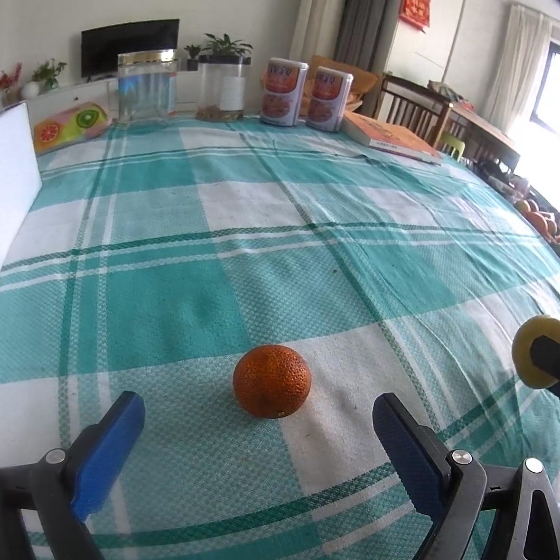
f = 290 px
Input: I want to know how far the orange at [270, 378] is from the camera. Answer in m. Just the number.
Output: 0.111
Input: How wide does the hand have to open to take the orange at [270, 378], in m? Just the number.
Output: 0.032
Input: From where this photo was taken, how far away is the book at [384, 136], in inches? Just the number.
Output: 16.6
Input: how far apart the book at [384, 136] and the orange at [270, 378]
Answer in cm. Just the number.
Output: 51.1
